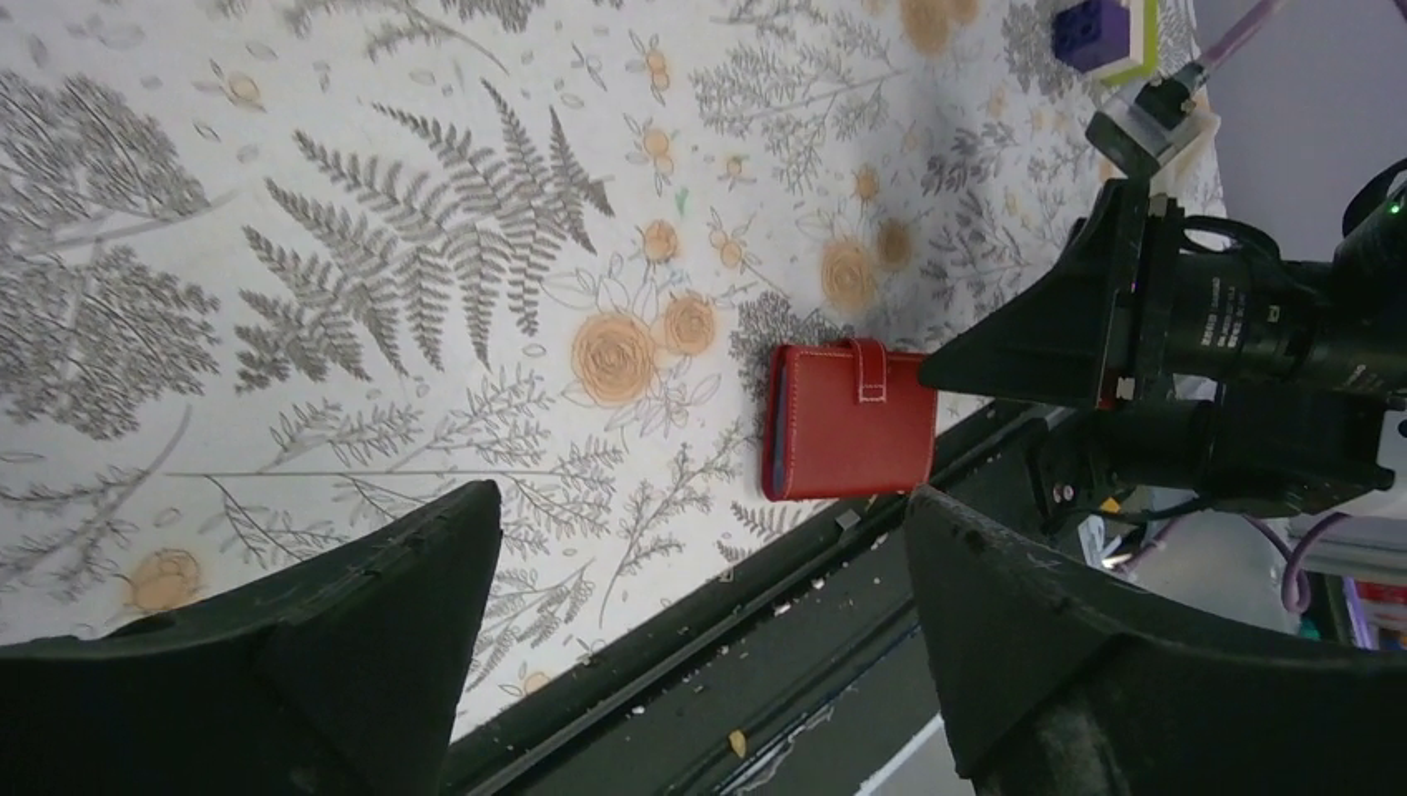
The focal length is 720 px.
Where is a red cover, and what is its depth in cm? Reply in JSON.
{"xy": [851, 410], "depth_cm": 35.0}
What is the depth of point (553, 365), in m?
0.291
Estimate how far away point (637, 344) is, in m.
0.313
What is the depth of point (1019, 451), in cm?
46.8
